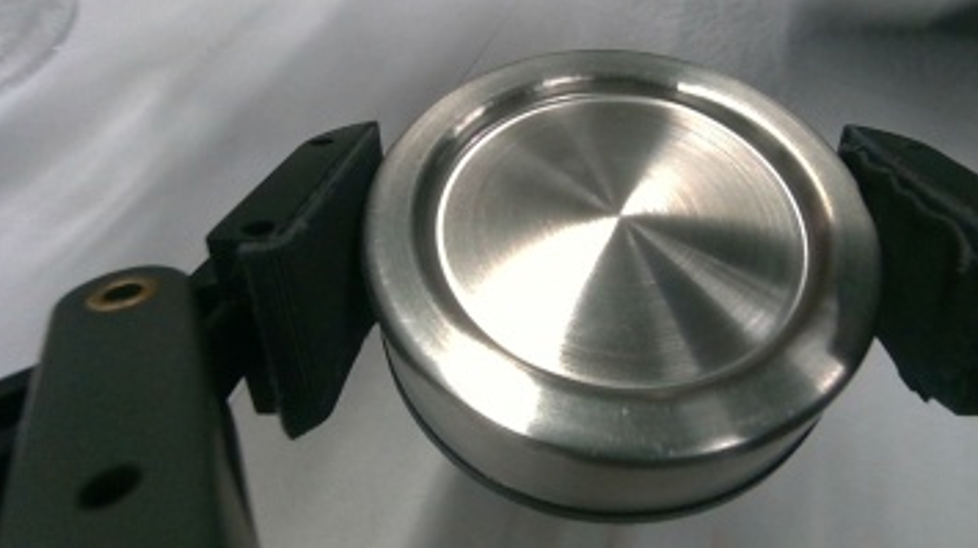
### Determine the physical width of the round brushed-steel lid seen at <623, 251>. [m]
0.069m

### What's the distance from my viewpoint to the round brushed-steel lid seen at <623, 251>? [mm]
86mm

